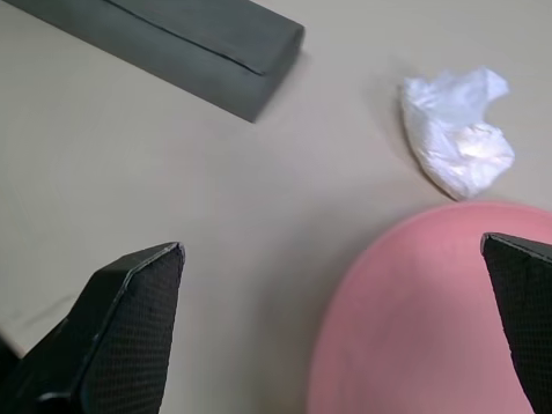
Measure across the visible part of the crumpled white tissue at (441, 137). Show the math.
Physical span ≈ 4.7 cm
Endpoints: (409, 142), (500, 130)
Apparent span = √((500 − 409)² + (142 − 130)²) = 92 px
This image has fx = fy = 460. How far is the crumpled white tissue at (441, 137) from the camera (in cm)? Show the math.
Depth = focal length × physical span ÷ apparent span = 460 × 4.7 ÷ 92 = 23.5 cm
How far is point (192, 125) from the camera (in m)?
0.22
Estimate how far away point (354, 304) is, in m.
0.17
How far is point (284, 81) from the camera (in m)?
0.25
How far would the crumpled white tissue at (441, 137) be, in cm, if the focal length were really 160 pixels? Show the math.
Depth = focal length × physical span ÷ apparent span = 160 × 4.7 ÷ 92 = 8.2 cm
